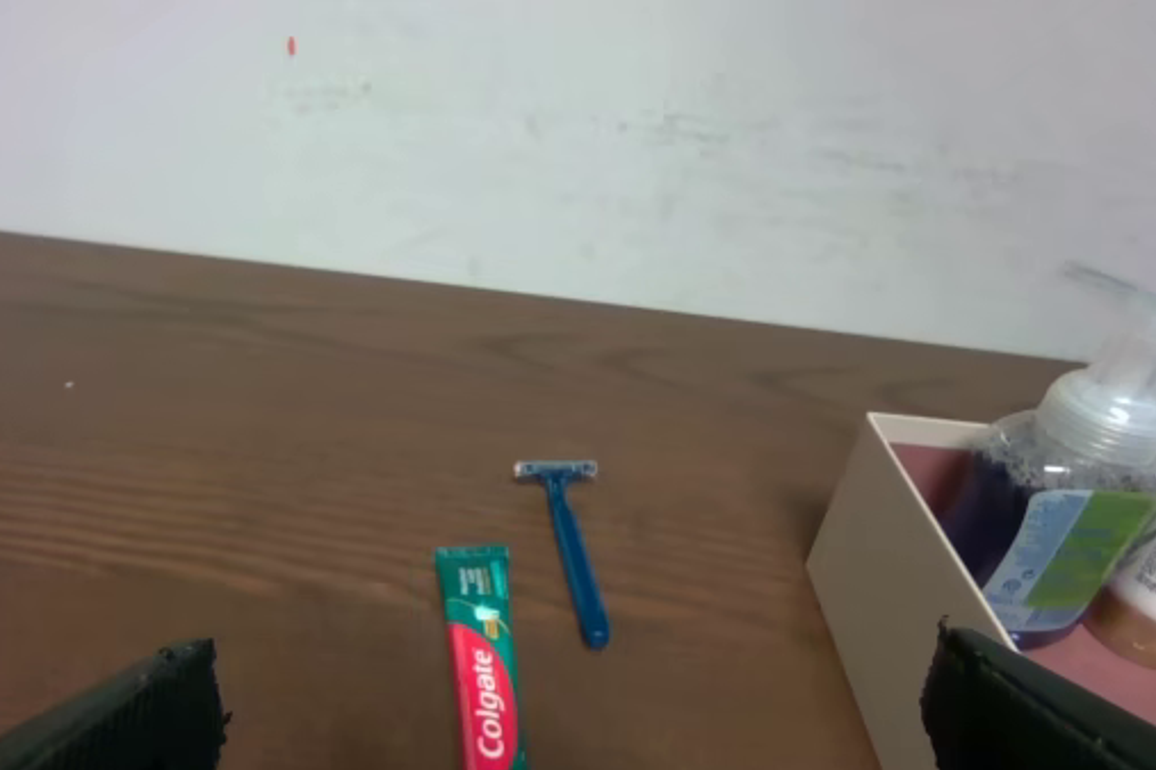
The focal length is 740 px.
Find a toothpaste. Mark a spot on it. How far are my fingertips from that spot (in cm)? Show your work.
Where the fingertips would meet: at (552, 673), depth ≈ 9.5 cm
Toothpaste: at (470, 566), depth ≈ 32.6 cm
Ahead = object depth - fingertip depth = 32.6 - 9.5 = 23.1 cm
Right of the fingertips ≈ -3.8 cm
Down from the fingertips ≈ 3.4 cm
Distance = √(ahead² + right² + down²) = √(23.1² + (-3.8)² + 3.4²) = 23.7 cm
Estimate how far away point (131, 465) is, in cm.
37.5
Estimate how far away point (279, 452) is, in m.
0.40
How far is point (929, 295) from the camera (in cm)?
61.3
